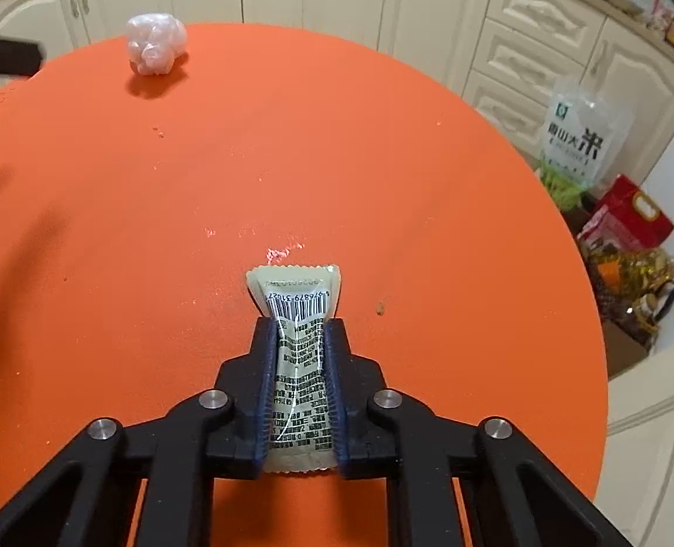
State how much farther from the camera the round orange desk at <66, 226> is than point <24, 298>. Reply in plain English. By about 0.022 meters.
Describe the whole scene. A black two-fingered gripper is holding a small printed packet over a round orange table. A crumpled, whitish translucent bundle sits near the table's far edge, and there are a few crumbs on the surface. Behind the table are cream cabinets, with bags and other groceries on the right.
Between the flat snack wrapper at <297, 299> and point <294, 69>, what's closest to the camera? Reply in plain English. The flat snack wrapper at <297, 299> is nearer.
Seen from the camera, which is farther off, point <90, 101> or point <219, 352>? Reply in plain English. Point <90, 101> is the farther one.
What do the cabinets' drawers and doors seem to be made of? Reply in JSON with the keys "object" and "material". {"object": "cabinet drawers and doors", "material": "painted wood or a wood-like board"}
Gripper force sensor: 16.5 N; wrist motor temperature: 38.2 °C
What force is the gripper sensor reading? The gripper force sensor reads 16.5 N.
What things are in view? In view are a black gripper, a small printed packet, a round orange table, a crumpled whitish bundle, cream cabinets, and some bags and groceries.
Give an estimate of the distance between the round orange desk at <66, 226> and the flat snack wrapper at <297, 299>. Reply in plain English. I get 0.115 meters.
